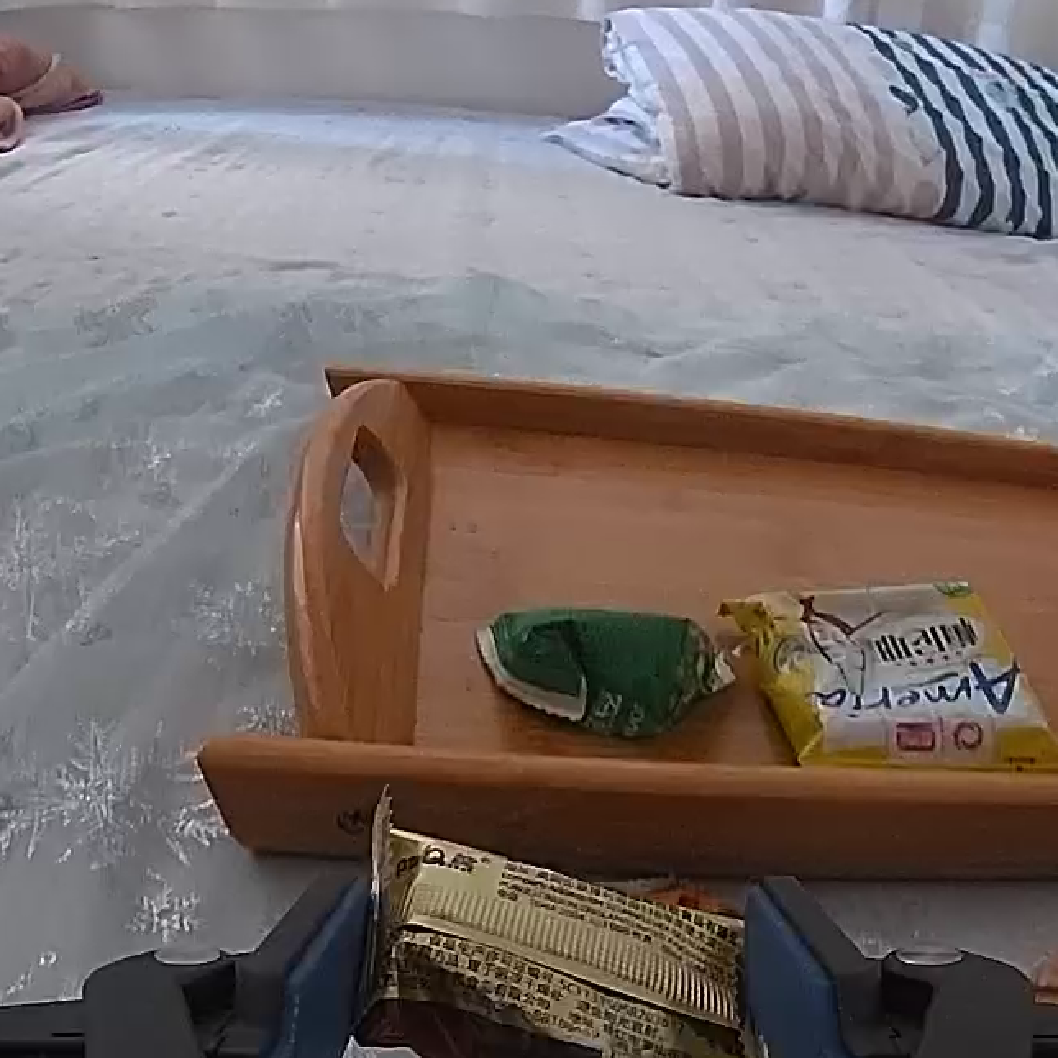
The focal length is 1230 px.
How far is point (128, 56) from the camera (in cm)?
155.7
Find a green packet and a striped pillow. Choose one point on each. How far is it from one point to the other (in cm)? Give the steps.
Green packet: at (601, 671), depth ≈ 28.5 cm
Striped pillow: at (937, 138), depth ≈ 126.8 cm
Difference across the image ≈ 67.4 cm
Depth difference = 126.8 - 28.5 = 98.3 cm
Total distance = sqrt(difference across the image^2 + depth difference^2) = sqrt(67.4^2 + 98.3^2) = 119.2 cm
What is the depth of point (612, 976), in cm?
14.0
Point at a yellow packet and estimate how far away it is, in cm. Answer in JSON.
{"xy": [896, 674], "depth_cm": 30.7}
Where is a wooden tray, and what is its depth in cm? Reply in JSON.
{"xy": [543, 491], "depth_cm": 41.8}
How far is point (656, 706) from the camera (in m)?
0.284
